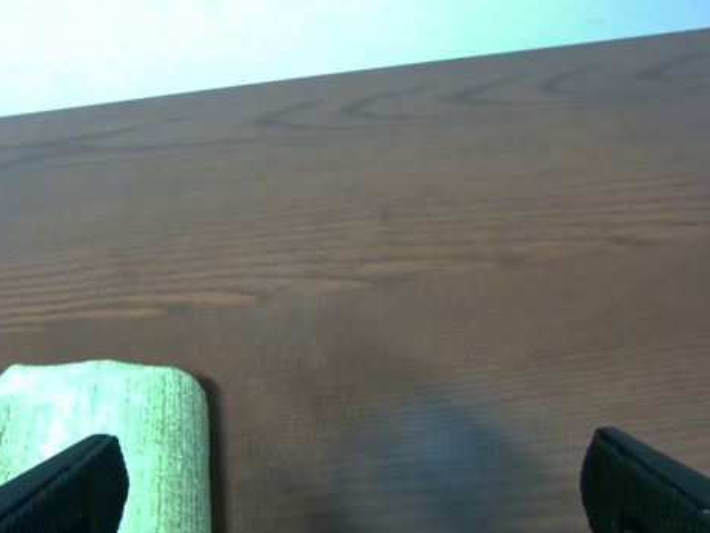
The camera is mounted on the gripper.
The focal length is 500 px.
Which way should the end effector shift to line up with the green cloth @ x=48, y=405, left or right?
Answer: Left, no doubt.
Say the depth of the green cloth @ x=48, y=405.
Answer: It's 0.233 m away.
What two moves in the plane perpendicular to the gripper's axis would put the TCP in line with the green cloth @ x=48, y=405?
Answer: Shift 0.139 m to the left and 0.084 m down.
